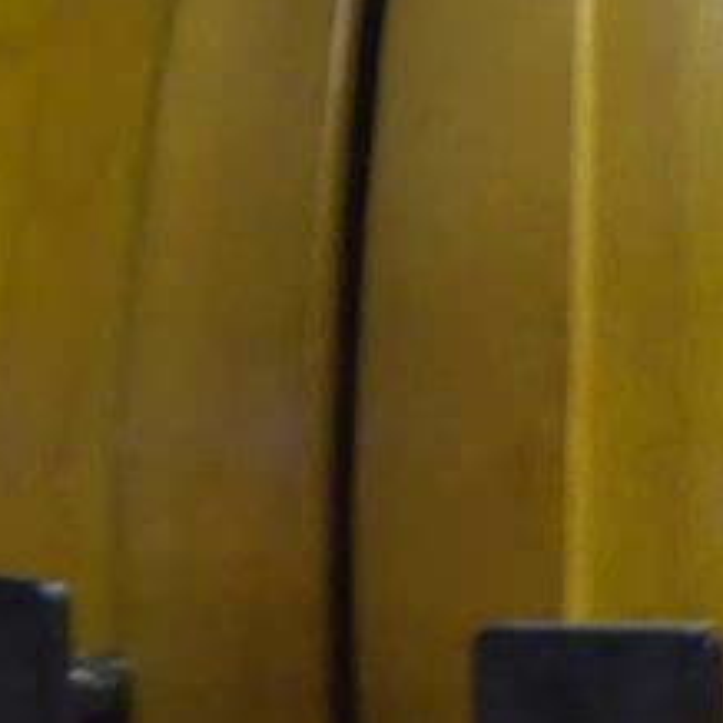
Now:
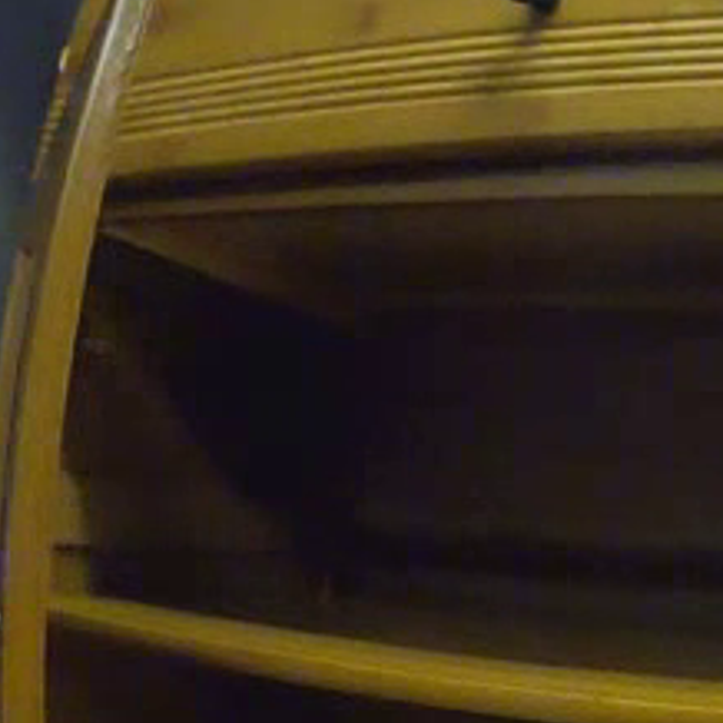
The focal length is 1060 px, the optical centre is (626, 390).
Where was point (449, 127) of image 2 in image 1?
out of view
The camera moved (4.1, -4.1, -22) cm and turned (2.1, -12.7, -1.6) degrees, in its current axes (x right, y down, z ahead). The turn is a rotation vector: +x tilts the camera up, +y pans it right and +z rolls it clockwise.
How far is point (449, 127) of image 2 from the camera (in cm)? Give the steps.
Match in image 1: out of view, so can't triangulate
Depth by eye ≈ 41.1 cm
